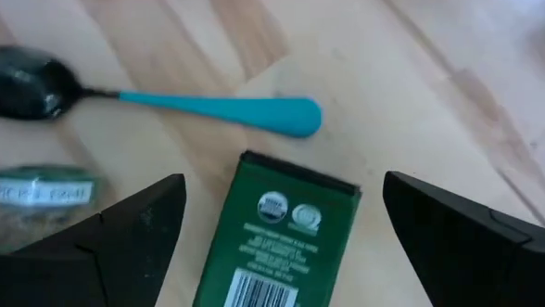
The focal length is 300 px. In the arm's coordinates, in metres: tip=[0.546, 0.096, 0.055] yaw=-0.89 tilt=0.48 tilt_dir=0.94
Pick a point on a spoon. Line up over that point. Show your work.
Spoon: pixel (25, 87)
Going straight down, the gripper lands at: (295, 185)
Offset right in the picture ≈ -0.139 m
Offset up in the picture ≈ 0.049 m
Picture right, in the arm's axes = (cos(yaw), sin(yaw)) = (cos(-0.89), sin(-0.89)) = (0.629, -0.777)
Picture up, in the arm's axes = (-sin(yaw), cos(yaw)) = (0.777, 0.629)
Move = offset right × picture right + offset up × picture up = -0.139 × (0.629, -0.777) + 0.049 × (0.777, 0.629) = (-0.049, 0.139) m
Target = tip + move = (0.546, 0.096) + (-0.049, 0.139) = (0.497, 0.235) m
Length of the move = √((-0.049)² + 0.139²) = 0.147 m
Lined up already (within 0.02 m)? 0.147 ≥ 0.02, so no
